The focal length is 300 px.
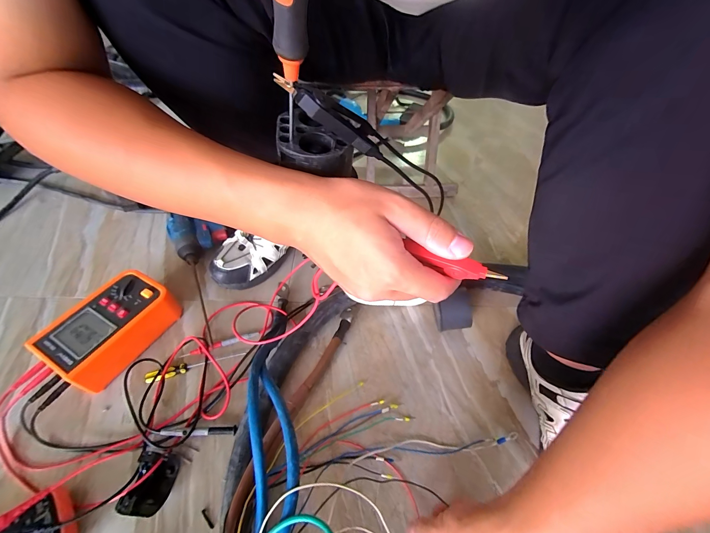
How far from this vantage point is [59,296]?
53.2 cm

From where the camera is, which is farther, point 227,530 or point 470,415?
point 470,415

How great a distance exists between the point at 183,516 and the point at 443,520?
0.289m

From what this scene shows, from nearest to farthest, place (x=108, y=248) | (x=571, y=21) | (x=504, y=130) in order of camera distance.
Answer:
(x=571, y=21)
(x=108, y=248)
(x=504, y=130)

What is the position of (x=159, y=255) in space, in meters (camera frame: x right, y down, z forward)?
(-0.391, -0.023, 0.599)

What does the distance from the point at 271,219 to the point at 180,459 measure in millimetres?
353

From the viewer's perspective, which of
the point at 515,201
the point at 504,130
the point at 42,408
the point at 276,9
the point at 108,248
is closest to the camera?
the point at 276,9

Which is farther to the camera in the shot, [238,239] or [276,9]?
[238,239]

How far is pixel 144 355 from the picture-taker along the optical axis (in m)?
0.457

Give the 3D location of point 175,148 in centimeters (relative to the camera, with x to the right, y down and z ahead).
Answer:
(-12.4, -8.2, 20.8)

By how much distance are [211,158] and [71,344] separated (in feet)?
1.317

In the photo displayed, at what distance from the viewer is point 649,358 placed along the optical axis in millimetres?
176

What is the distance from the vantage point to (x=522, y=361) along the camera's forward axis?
0.436m

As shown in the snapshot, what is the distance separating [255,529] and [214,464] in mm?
127

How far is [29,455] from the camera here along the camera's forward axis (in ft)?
1.242

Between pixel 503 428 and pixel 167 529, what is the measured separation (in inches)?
16.66

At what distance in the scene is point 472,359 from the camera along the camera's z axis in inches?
18.46

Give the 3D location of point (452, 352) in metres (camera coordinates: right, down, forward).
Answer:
(0.153, 0.136, 0.473)

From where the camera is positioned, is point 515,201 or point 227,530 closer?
point 227,530

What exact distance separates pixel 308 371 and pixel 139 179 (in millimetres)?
337

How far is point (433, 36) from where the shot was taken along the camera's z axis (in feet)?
1.168

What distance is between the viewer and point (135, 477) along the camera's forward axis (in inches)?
13.70

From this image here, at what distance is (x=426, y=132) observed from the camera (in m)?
0.723
